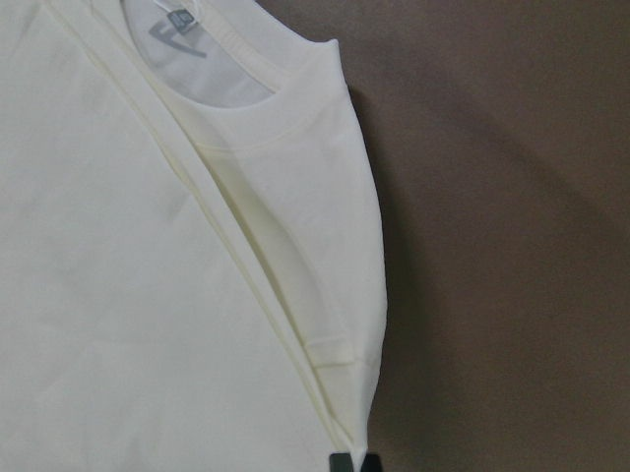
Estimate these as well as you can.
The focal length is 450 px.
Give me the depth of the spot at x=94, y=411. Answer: 11 inches.
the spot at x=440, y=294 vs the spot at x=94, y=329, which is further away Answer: The spot at x=94, y=329.
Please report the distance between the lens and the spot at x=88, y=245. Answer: 10 inches.
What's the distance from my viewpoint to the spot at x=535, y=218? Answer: 8 inches.
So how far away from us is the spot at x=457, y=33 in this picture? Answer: 8 inches.
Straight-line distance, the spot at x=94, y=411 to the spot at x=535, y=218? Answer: 10 inches.
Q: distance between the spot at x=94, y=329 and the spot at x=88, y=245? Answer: 2 inches.
